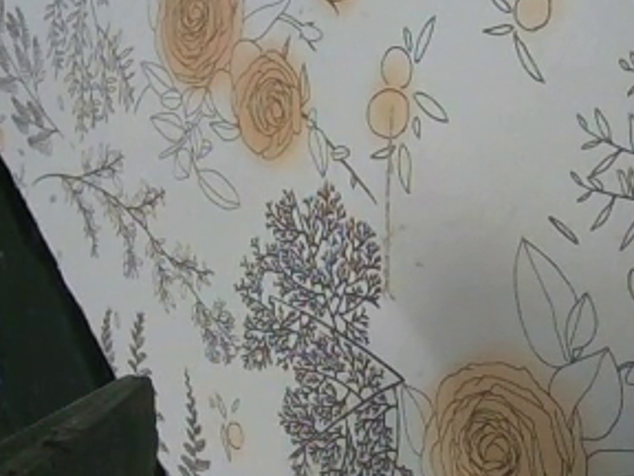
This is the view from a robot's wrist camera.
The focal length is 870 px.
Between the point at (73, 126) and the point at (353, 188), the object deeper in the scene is the point at (73, 126).
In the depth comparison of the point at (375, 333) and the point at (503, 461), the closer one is the point at (503, 461).
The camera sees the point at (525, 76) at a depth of 0.167 m.
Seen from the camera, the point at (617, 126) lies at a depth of 0.152 m.
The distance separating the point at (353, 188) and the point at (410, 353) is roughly 0.041 m.
